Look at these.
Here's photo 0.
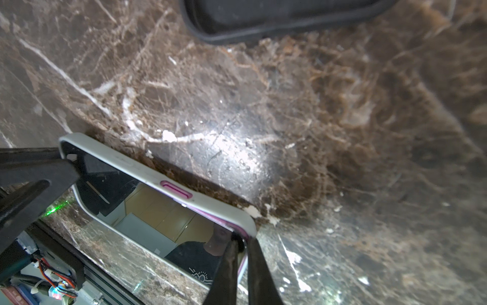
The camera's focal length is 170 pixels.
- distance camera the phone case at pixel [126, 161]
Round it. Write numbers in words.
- four inches
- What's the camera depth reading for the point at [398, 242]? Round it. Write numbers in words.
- three inches
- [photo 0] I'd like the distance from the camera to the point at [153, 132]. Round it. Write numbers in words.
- four inches
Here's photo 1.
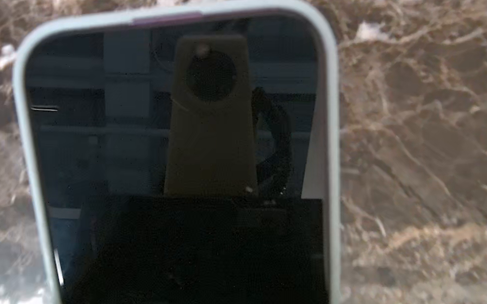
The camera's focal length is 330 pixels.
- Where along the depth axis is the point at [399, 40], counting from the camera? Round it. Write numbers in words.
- five inches
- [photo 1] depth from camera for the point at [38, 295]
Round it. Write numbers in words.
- five inches
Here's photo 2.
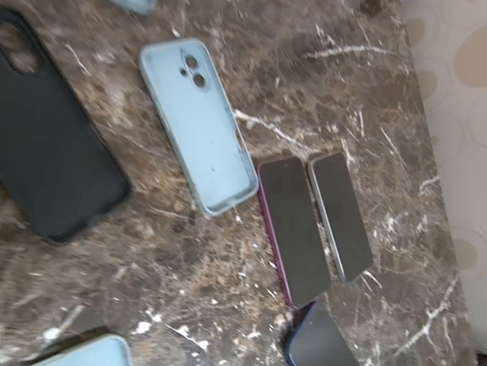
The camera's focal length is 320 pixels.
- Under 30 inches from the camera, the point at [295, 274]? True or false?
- true
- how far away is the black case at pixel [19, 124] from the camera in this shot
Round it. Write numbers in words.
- eight inches
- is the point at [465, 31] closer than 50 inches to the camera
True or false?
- true
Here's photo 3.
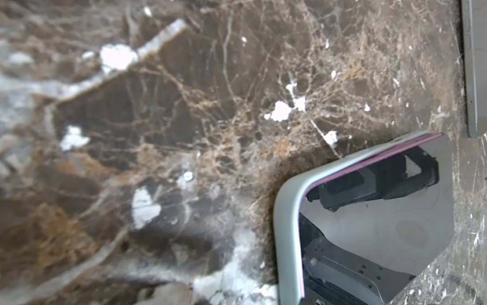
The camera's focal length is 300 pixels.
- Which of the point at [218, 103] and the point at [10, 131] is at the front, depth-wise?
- the point at [10, 131]
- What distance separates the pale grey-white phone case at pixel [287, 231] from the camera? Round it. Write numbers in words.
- four inches
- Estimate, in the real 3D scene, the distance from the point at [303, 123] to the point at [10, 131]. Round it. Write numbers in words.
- four inches
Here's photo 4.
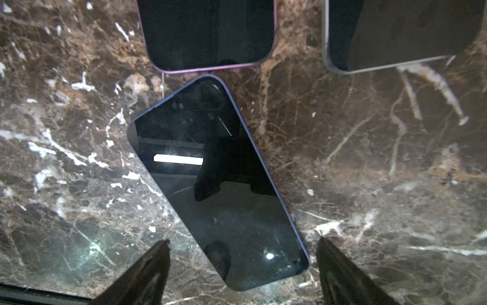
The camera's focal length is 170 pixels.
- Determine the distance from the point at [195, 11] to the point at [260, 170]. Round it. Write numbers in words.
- four inches
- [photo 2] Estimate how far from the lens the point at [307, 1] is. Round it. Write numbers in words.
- nineteen inches
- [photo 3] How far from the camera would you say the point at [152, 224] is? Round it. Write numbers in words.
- four inches
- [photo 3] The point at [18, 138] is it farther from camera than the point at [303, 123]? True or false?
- false
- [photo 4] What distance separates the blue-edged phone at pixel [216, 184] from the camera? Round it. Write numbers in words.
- five inches
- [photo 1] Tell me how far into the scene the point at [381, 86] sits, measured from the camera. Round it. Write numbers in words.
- five inches
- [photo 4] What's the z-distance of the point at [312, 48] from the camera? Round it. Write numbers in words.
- four inches
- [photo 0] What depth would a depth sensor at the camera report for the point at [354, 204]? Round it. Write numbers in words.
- three inches
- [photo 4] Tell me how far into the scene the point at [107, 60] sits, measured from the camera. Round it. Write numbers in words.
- four inches
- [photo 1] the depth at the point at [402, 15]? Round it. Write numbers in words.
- five inches
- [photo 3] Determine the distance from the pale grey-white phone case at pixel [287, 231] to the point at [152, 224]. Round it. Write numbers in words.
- two inches
